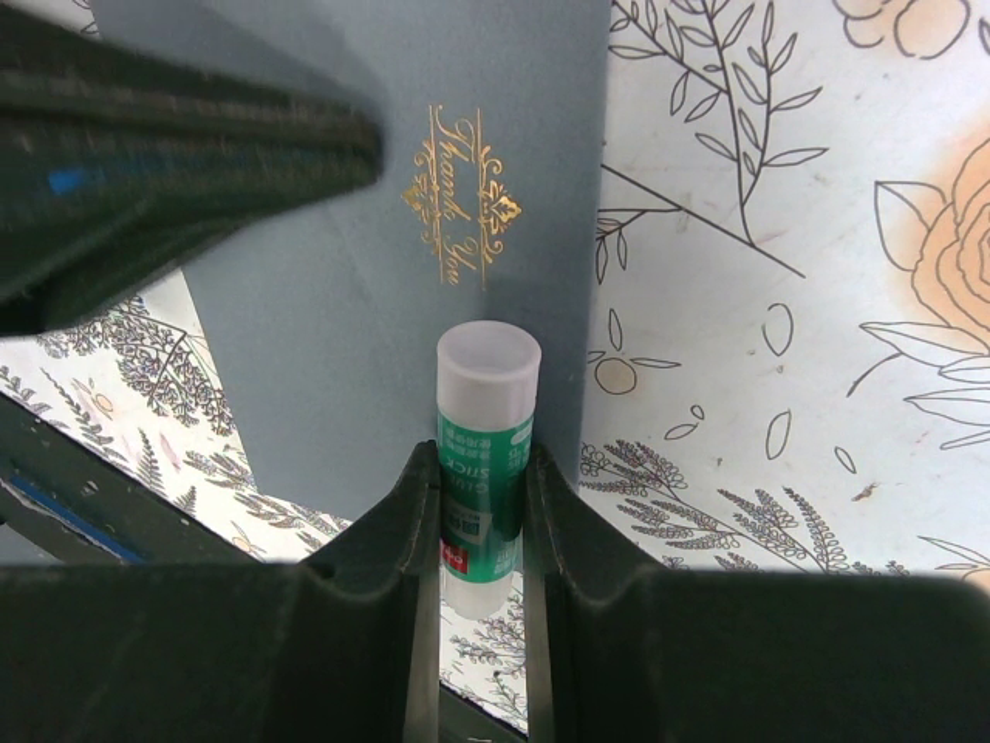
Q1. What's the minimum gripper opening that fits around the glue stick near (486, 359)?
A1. 1.7 cm.

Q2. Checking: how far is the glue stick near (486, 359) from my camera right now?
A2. 11.0 cm.

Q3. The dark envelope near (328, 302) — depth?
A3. 14.7 cm.

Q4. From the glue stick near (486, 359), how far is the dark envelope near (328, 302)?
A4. 5.5 cm.

